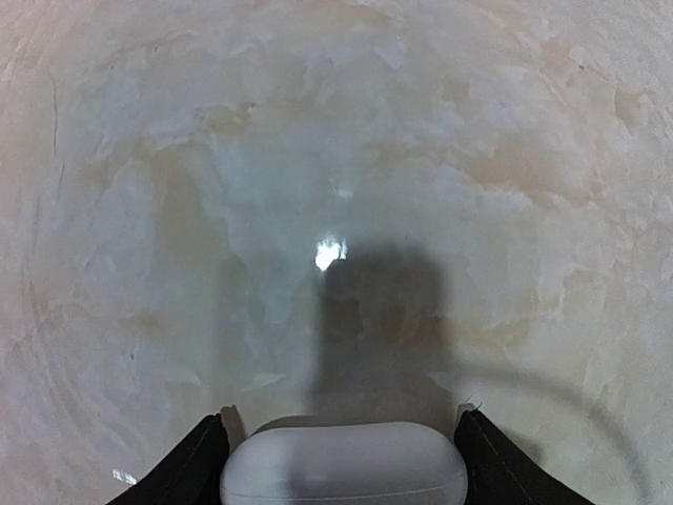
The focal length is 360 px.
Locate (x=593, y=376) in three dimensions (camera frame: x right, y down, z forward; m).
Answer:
(0.088, 0.043, 0.097)

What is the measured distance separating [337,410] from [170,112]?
0.114 m

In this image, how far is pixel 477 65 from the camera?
0.109 metres

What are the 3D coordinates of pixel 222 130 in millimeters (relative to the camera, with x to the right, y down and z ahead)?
(-38, -40, 110)

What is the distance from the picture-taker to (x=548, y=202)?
0.103 meters

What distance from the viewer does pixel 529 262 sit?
0.102 meters

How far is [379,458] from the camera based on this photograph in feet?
0.238

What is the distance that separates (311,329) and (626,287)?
11.1cm

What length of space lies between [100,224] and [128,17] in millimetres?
97

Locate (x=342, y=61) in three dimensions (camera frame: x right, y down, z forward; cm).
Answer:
(0.1, -6.5, 11.1)

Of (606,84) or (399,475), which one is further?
(606,84)

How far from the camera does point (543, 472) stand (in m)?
0.057

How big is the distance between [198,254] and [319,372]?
0.052 metres

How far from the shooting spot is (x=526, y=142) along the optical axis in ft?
0.347

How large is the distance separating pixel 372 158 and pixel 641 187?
0.107m

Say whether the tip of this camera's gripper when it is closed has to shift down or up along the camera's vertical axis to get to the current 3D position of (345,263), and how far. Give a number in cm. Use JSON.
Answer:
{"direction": "up", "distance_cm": 4.9}

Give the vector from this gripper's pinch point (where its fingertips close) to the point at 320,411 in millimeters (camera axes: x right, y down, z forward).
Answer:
(-7, -5, 6)

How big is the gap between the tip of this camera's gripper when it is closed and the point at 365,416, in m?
0.010

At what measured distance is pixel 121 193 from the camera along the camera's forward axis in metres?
0.110

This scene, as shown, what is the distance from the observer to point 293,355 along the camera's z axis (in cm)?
10.2

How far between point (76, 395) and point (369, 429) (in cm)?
11.0

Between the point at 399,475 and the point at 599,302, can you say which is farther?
the point at 599,302

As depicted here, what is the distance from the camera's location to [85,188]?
0.111 meters

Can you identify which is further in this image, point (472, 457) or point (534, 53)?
point (534, 53)

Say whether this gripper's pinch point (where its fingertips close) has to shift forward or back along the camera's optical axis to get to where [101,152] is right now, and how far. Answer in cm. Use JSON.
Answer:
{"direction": "forward", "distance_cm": 1.9}
